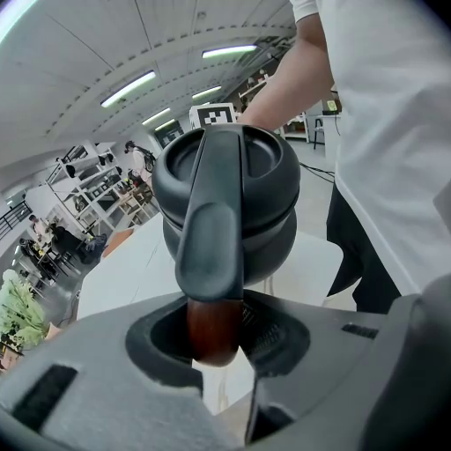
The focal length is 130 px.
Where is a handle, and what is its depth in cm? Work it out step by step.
Pixel: (209, 263)
Edges: (187, 214), (240, 214)
Size in pixels = 240 − 187 = 53 px
Actual size ≈ 2.8 cm
Distance from the camera = focal length × actual size ÷ size in pixels = 130 × 2.8 ÷ 53 = 6.9 cm
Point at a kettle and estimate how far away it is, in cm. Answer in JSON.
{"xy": [226, 182], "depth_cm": 7.4}
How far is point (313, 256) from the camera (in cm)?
20.1
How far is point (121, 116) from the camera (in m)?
2.98
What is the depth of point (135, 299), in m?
0.29
